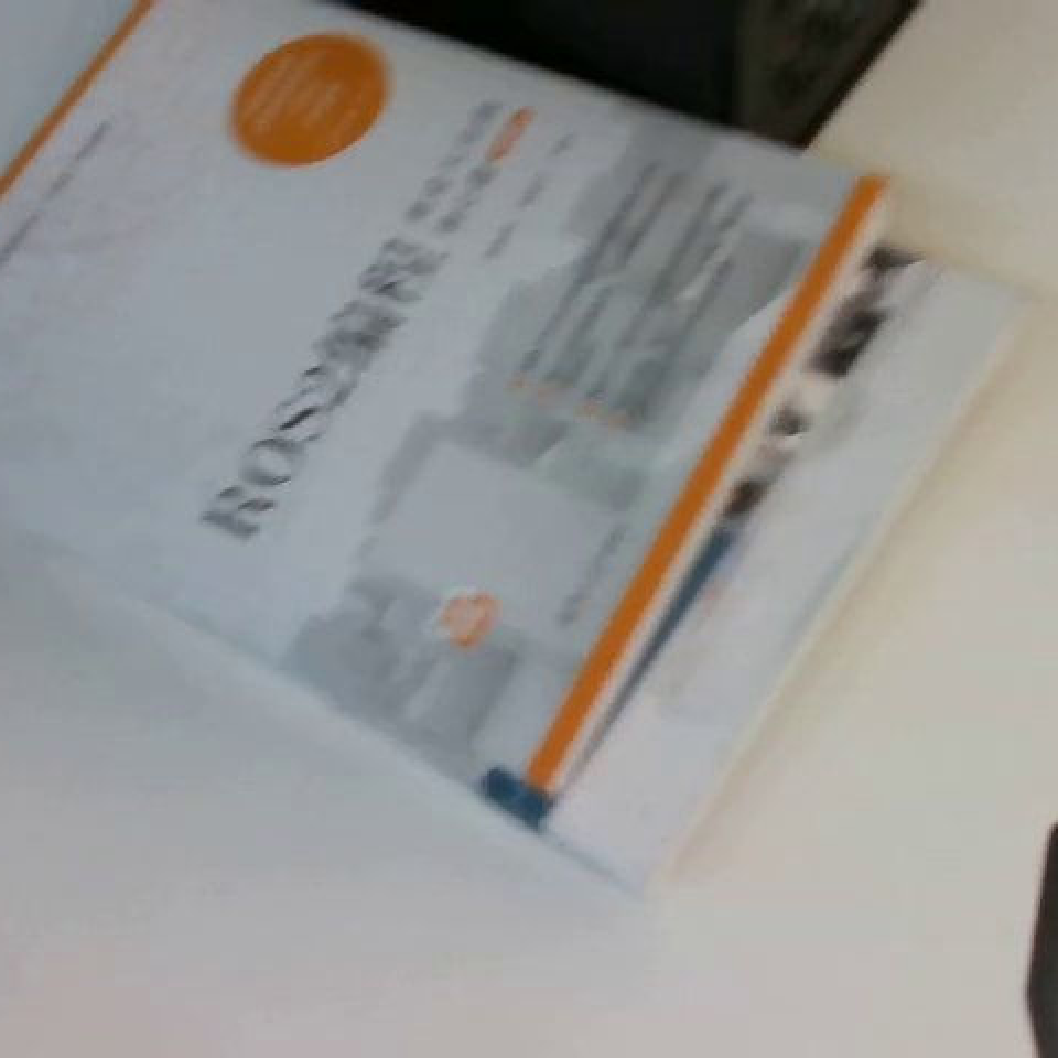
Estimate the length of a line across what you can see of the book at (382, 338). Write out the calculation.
True size ≈ 19.7 cm
Edge pixels: (242, 649), (508, 62)
Apparent size = √((508 − 242)² + (649 − 62)²) = 644 px
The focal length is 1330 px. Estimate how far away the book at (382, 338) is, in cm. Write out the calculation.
Depth = focal length × true size / apparent size = 1330 × 19.7 / 644 = 40.7 cm
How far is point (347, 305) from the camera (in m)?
0.389
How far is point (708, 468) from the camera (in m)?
0.355
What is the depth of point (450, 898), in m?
0.361
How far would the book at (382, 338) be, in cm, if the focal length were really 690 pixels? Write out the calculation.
Depth = focal length × true size / apparent size = 690 × 19.7 / 644 = 21.1 cm
